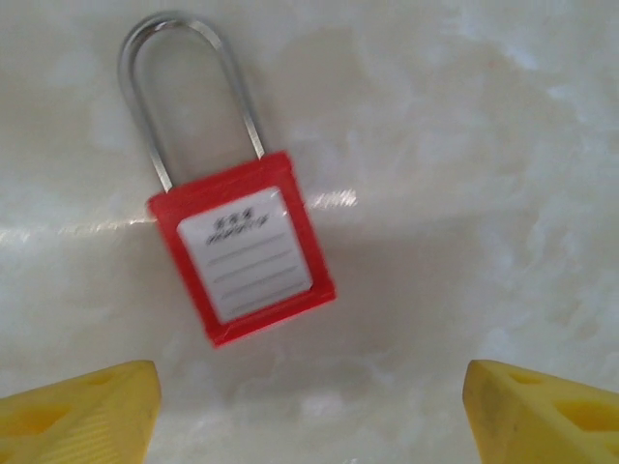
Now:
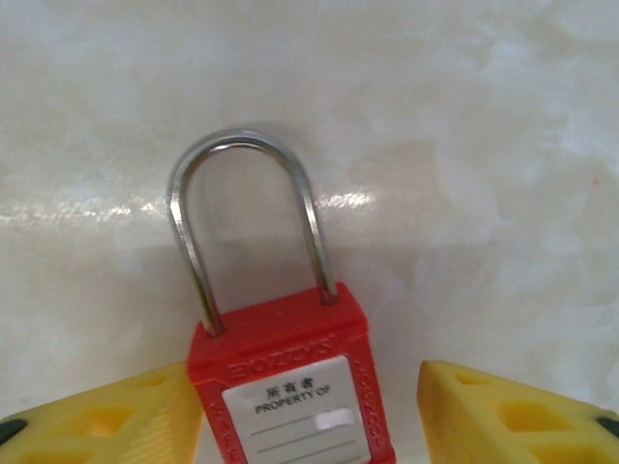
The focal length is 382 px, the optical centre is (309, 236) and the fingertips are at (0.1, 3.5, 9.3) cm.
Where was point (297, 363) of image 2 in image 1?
[237, 195]
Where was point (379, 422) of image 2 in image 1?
[313, 250]
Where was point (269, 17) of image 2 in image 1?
out of view
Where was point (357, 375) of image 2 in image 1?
[288, 204]
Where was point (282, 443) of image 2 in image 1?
[234, 270]
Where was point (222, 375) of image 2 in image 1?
[178, 208]
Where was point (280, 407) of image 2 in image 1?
[228, 237]
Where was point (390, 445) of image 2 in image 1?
[327, 275]
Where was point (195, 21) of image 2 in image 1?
out of view
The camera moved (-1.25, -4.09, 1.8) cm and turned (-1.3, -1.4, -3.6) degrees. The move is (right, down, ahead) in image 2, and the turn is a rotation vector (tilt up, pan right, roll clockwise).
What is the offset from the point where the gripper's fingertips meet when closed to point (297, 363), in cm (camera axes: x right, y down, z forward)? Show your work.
In image 1: (237, 195)
Lens distortion: small
With the camera's turn undone = (237, 195) rotated by (1.3, 1.4, 3.6) degrees = (249, 182)
Shift in y = 182 - 363 = -181 px
Pixels from centre = 182 - 236 = -54 px
Depth = (focal length * move down - pixels from centre * move ahead) / shift = (382 * (-4.09) - (-54) * 1.8) / (-181) = (-1562.38 - (-97.2)) / (-181) = -1465.18 / (-181) = 8.1 cm
Right of the camera = (x - centre x) * depth / focal length = (297 - 309) * 8.1 / 382 = -0.3 cm
Down from the camera = (y - centre y) * depth / focal length = (363 - 236) * 8.1 / 382 = 2.7 cm
From the fingertips = (right, down, depth) - fingertips = (-0.3, 2.7, 8.1) - (0.1, 3.5, 9.3) = (-0.4, -0.8, -1.2) cm
Between the fingers? maybe
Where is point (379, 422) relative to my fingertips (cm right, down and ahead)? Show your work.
In image 1: (313, 250)
Lens distortion: small
With the camera's turn undone = (313, 250) rotated by (1.3, 1.4, 3.6) degrees = (322, 242)
Shift in y = 242 - 422 = -180 px
Pixels from centre = 242 - 236 = 6 px
Depth = (focal length * move down - pixels from centre * move ahead) / shift = (382 * (-4.09) - 6 * 1.8) / (-180) = (-1562.38 - 10.8) / (-180) = -1573.18 / (-180) = 8.7 cm
Right of the camera = (x - centre x) * depth / focal length = (379 - 309) * 8.7 / 382 = 1.6 cm
Down from the camera = (y - centre y) * depth / focal length = (422 - 236) * 8.7 / 382 = 4.2 cm
From the fingertips = (right, down, depth) - fingertips = (1.6, 4.2, 8.7) - (0.1, 3.5, 9.3) = (1.5, 0.7, -0.6) cm
Between the fingers? yes
